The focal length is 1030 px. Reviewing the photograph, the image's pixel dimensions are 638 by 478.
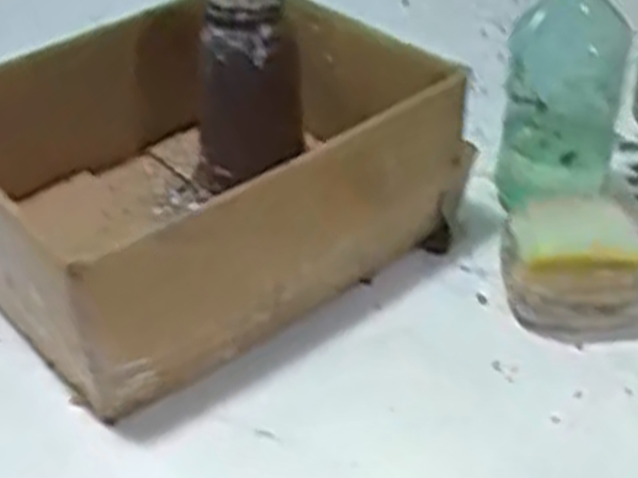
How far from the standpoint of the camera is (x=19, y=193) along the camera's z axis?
781 millimetres

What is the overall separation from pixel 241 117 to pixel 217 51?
54 millimetres

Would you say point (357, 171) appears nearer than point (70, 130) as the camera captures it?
Yes

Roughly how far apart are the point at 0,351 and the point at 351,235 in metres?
0.249

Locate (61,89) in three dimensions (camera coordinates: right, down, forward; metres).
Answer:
(-0.189, -0.110, 0.746)

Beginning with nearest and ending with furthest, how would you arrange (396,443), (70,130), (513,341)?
1. (396,443)
2. (513,341)
3. (70,130)

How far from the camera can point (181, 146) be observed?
0.843m

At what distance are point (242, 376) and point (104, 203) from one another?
0.199m

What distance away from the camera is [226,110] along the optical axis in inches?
30.19

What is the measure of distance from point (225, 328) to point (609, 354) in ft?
0.814

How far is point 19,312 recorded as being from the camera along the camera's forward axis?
68.2cm

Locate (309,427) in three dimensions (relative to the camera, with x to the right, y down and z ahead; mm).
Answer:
(-6, 115, 625)

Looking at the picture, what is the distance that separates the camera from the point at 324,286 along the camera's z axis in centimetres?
69.3

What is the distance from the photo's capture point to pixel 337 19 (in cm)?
79.6

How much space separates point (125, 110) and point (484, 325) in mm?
325

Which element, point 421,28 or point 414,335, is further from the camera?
point 421,28

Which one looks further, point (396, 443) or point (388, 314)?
point (388, 314)

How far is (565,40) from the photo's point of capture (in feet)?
2.367

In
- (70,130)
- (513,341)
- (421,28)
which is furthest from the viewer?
(421,28)

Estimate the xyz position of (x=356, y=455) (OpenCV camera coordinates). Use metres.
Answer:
(0.022, 0.127, 0.607)

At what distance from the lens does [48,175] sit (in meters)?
0.789

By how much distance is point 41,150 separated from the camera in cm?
76.6

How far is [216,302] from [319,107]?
24.7cm
